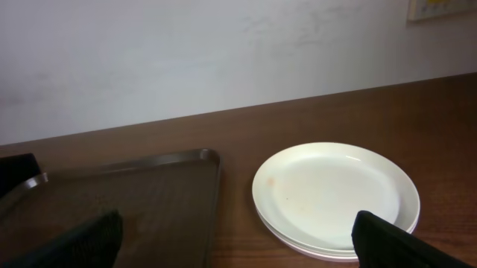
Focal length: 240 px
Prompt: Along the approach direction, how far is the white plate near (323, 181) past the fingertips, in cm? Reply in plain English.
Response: I'd say 20.2 cm.

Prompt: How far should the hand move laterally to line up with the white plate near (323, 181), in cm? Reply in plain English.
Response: 11.8 cm to the right.

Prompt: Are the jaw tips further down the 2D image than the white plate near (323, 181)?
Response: Yes.

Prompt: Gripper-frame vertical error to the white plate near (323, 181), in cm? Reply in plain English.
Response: Shift 12.6 cm down.

